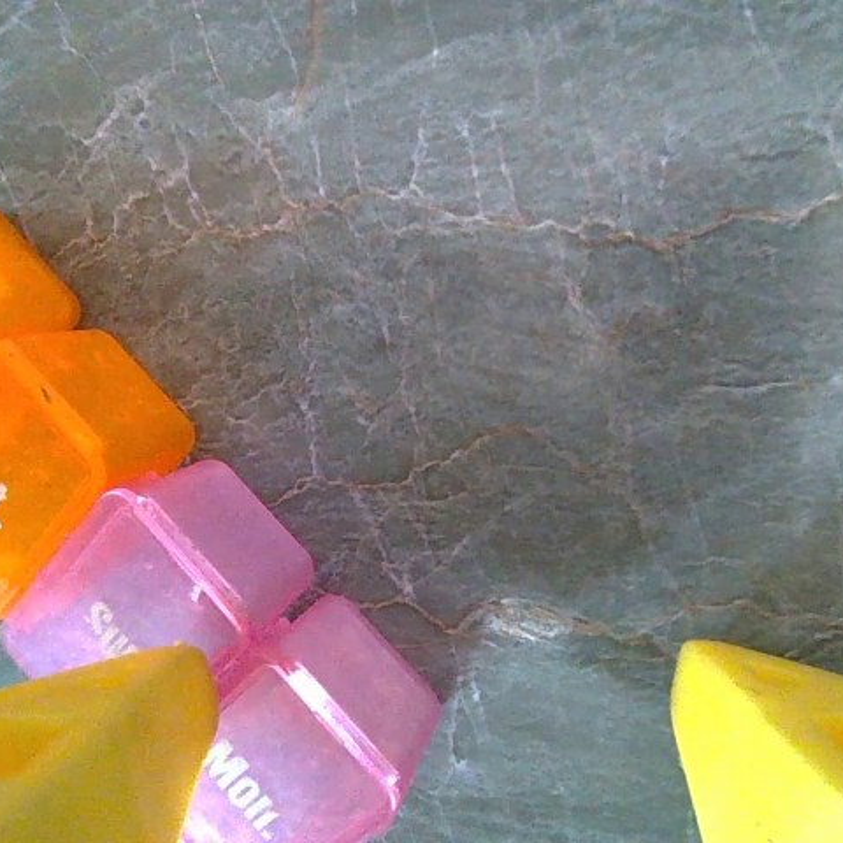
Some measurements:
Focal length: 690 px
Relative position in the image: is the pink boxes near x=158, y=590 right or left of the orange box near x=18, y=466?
right
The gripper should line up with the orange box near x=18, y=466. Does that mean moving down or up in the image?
up
